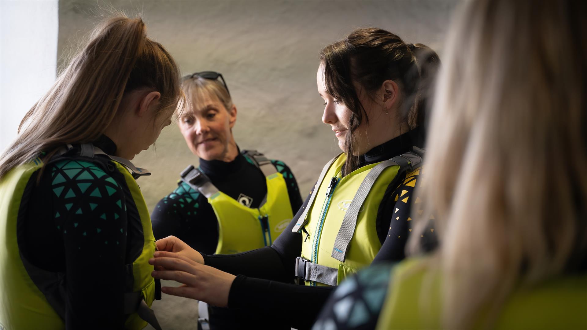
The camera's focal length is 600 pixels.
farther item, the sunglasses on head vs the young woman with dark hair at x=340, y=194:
The sunglasses on head.
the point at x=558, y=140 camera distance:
58.9 cm.
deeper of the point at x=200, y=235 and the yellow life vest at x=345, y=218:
The point at x=200, y=235.
